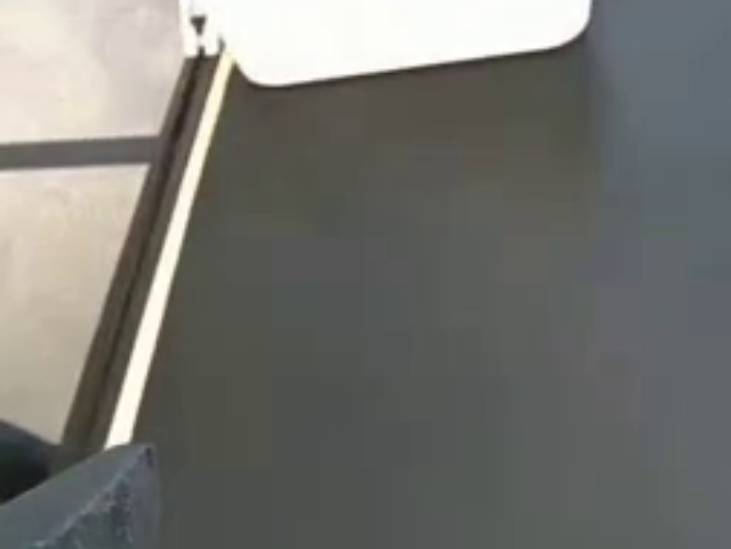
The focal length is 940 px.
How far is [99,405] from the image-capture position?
399 mm

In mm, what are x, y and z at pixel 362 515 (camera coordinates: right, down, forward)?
(-1, 88, 339)

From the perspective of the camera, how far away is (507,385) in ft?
1.179

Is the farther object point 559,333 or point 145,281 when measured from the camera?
point 145,281

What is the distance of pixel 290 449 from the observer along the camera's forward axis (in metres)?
0.364

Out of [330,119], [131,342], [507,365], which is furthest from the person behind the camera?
[330,119]

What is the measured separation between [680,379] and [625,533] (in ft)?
0.212

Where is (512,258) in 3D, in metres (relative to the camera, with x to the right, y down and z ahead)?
(0.062, -0.006, 0.397)

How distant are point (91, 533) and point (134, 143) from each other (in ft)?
6.137

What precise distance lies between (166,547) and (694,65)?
12.54 inches

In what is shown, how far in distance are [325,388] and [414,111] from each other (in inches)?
6.27

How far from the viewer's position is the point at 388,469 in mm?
348

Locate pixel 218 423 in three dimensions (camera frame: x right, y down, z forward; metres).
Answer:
(-0.059, 0.060, 0.379)

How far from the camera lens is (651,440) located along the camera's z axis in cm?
33.1

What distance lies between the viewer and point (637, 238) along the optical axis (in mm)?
389

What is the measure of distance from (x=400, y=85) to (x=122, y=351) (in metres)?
0.190

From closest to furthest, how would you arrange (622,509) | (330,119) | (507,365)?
1. (622,509)
2. (507,365)
3. (330,119)

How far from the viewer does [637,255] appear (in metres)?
0.383

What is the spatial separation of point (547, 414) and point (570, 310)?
4.9 centimetres

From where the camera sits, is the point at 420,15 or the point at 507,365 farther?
the point at 420,15

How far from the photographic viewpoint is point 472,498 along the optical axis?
1.092 ft

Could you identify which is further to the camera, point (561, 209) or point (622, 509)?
point (561, 209)

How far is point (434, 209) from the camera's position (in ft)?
1.394
